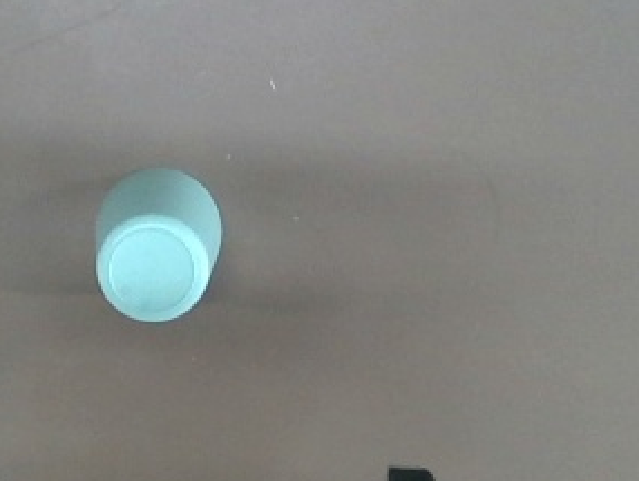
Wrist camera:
Distance of pixel x=470, y=327 from camera < 1000 mm? Write 1 for yes and 0 for no. 1
Distance of pixel x=439, y=14 from camera < 1000 mm? Write 1 for yes and 0 for no. 1
Distance of pixel x=166, y=7 from camera < 300 mm? Write 1 for yes and 0 for no. 0
Distance of pixel x=48, y=376 from camera < 200 mm? Write 1 for yes and 0 for no. 0
Distance of pixel x=490, y=253 from camera < 1300 mm? Write 1 for yes and 0 for no. 1
Distance of pixel x=573, y=359 from camera < 1000 mm? Write 1 for yes and 0 for no. 1
I want to know how far pixel x=628, y=146 is from the camera. No need to be exact. approx. 540 mm
